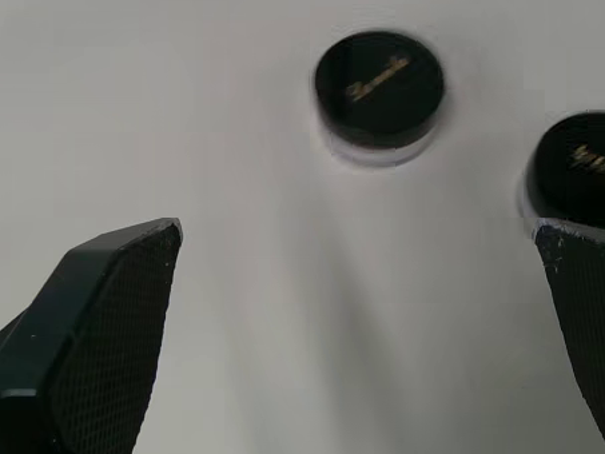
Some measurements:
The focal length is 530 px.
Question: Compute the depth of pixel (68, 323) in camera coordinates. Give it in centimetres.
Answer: 6.2

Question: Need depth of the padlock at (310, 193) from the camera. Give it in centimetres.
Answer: not in the image

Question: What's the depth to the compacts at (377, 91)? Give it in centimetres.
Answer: 20.0

